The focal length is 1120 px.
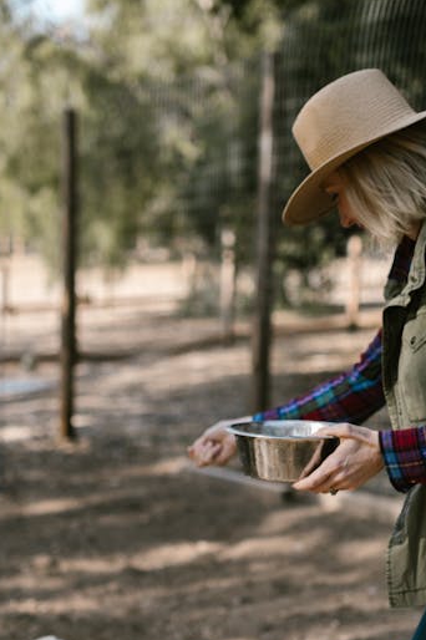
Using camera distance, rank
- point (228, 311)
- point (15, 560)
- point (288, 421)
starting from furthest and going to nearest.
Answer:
point (228, 311) → point (15, 560) → point (288, 421)

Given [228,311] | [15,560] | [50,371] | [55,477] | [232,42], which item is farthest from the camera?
[232,42]

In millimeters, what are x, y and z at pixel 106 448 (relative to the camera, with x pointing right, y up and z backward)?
(-746, -904, -7755)

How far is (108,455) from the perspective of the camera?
298 inches

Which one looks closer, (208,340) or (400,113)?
(400,113)

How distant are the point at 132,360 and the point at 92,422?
14.2 ft

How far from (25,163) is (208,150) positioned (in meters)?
11.5

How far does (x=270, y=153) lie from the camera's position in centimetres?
667

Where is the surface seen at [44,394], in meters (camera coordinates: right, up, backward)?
(-1.58, -0.69, -10.35)

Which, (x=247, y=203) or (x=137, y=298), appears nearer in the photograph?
(x=247, y=203)

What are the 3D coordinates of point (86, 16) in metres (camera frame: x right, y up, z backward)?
(-2.47, 5.87, -22.26)

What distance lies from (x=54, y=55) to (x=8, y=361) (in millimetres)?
9153

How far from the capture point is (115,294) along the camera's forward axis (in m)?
24.8

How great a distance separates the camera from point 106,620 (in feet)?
15.3

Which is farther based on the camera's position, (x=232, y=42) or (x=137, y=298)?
(x=137, y=298)

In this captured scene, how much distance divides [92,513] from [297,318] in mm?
11164

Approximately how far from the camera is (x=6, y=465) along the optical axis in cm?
725

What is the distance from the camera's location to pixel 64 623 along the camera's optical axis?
15.1 ft

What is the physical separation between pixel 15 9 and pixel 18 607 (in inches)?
703

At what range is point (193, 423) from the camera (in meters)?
8.88

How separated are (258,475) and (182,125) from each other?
6.86m

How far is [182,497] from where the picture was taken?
21.4 feet

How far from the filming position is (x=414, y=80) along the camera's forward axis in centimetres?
762
